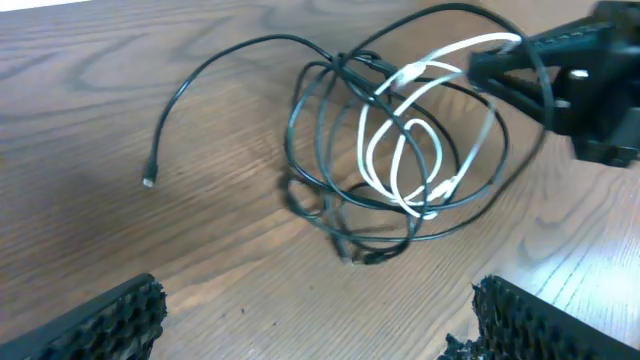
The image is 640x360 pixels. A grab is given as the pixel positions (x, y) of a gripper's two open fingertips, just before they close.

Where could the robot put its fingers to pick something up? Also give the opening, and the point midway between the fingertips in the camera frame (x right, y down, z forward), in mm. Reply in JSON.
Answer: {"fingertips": [[447, 169], [465, 188]], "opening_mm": 34, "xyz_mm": [178, -1, 430]}

